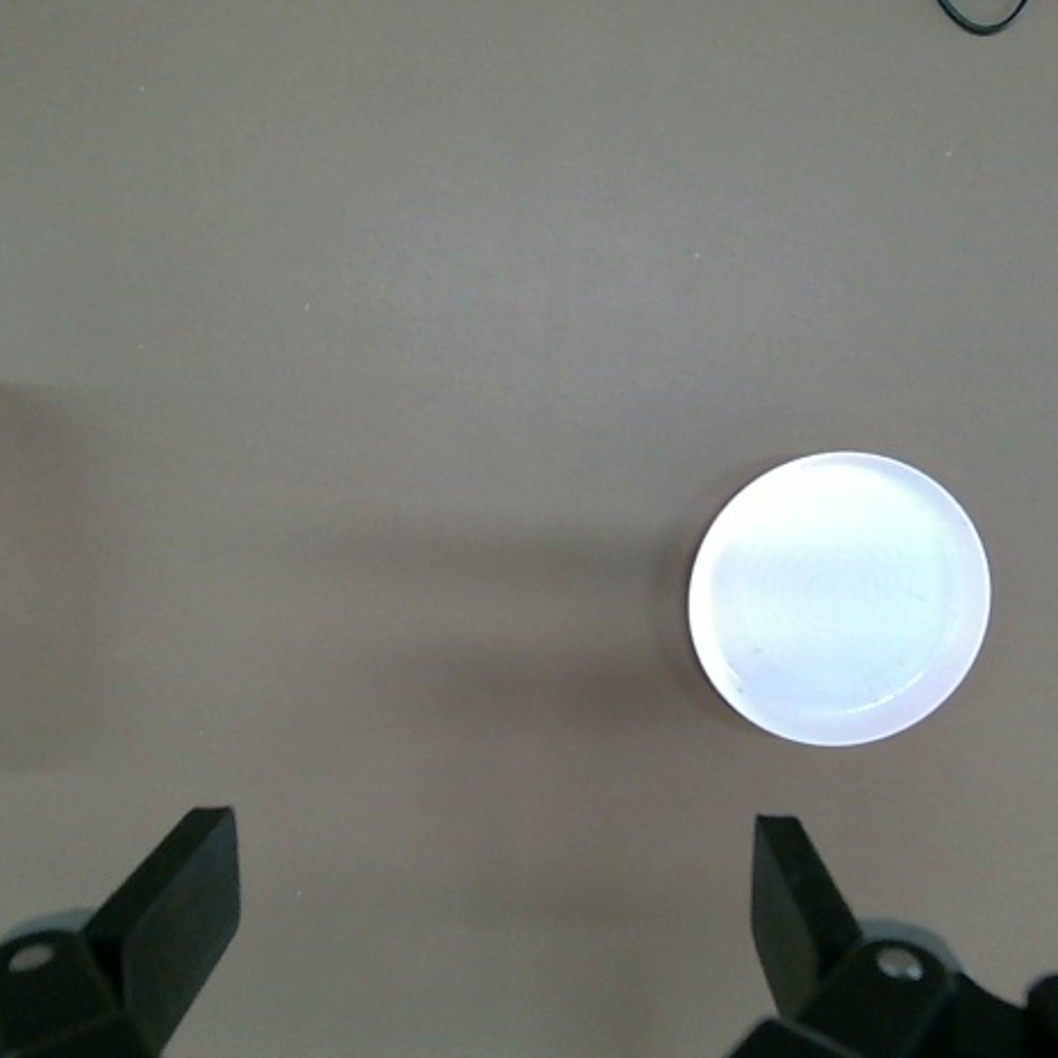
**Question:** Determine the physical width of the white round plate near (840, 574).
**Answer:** The white round plate near (840, 574): about 18.4 cm.

